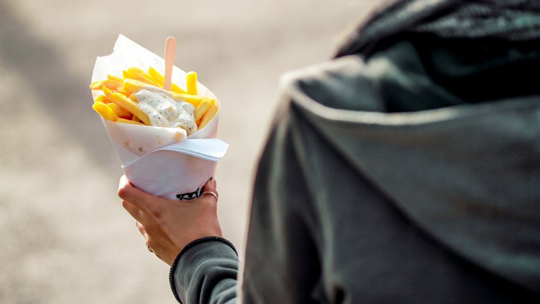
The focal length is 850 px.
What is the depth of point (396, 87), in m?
0.49
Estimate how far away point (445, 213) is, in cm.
49.4
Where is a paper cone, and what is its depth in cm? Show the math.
Location: (160, 145)
Edges: (114, 45), (194, 197)
Size in the image = sqrt((194 - 114)^2 + (197 - 45)^2) = 172 px
Physical size: about 16.3 cm
Depth = focal length * physical size / size in the image = 850 * 16.3 / 172 = 80.6 cm
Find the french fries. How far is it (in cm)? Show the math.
Location: (140, 80)
Edges: (90, 88), (215, 100)
Size in the image = sqrt((215 - 90)^2 + (100 - 88)^2) = 126 px
Physical size: about 12.2 cm
Depth = focal length * physical size / size in the image = 850 * 12.2 / 126 = 82.3 cm
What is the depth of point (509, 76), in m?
0.49
